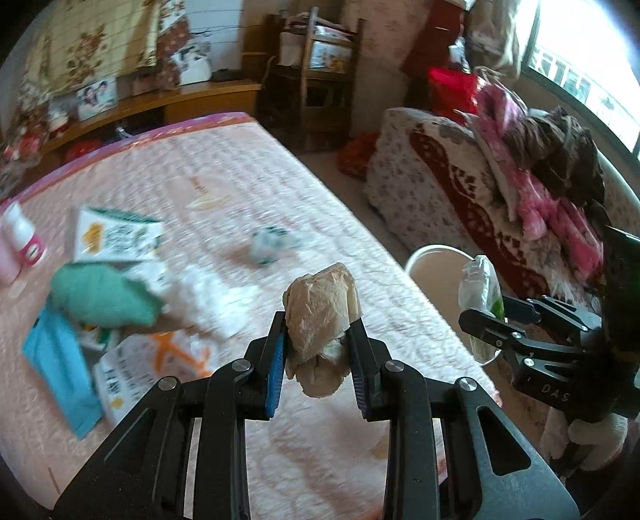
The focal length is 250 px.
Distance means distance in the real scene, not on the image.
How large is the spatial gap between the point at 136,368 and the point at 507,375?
1.013 m

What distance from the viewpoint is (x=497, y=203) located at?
58.3 cm

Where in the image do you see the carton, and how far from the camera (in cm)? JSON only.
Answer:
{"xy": [116, 236], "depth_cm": 17.3}

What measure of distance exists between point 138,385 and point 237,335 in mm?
106

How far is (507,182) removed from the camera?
52.8 centimetres

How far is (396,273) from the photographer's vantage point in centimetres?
29.6

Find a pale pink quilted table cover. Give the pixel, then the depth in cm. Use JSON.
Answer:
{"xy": [224, 192], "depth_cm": 34.4}

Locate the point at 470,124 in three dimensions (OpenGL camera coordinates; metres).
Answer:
(0.501, 0.447, -0.596)

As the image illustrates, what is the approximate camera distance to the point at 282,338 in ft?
0.310

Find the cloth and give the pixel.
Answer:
[100, 296]

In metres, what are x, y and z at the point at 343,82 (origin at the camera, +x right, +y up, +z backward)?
(0.160, 1.063, -1.176)

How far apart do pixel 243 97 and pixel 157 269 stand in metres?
1.280

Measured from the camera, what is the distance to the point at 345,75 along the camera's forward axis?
1.144 metres

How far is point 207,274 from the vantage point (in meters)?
0.191

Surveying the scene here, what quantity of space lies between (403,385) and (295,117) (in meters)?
1.406

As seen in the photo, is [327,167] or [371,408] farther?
[327,167]

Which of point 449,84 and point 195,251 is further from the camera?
point 449,84

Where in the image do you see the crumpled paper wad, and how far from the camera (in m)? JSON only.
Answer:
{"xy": [320, 320], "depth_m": 0.098}

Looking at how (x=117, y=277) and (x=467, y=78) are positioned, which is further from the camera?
(x=467, y=78)

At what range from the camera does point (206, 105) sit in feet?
3.327

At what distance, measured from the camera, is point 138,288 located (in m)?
0.169
